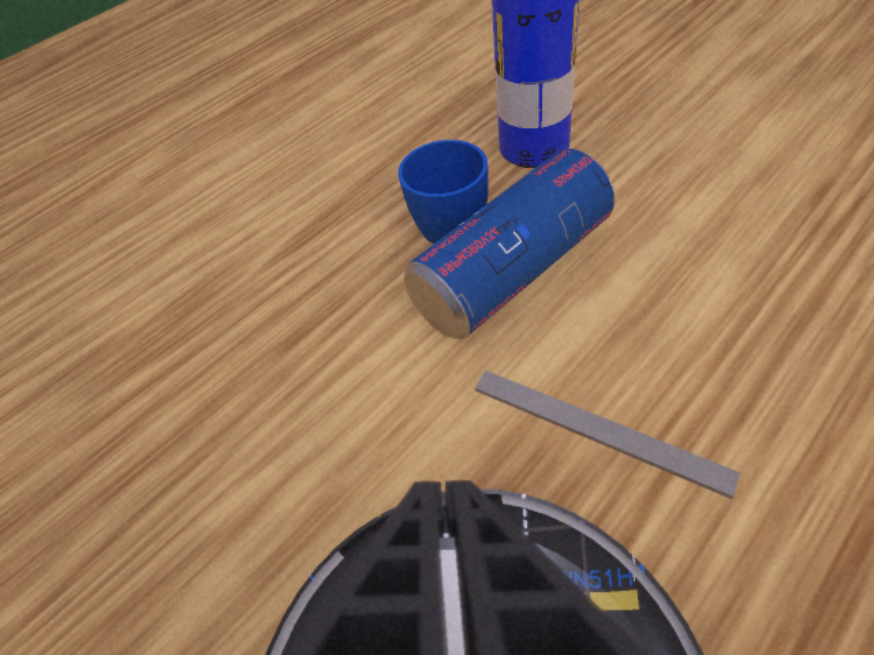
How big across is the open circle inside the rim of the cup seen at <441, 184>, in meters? 0.052 m
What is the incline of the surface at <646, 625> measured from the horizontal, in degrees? 27 degrees
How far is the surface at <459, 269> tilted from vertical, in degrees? 67 degrees
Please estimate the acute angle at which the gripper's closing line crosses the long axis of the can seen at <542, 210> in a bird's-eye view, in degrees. 41 degrees
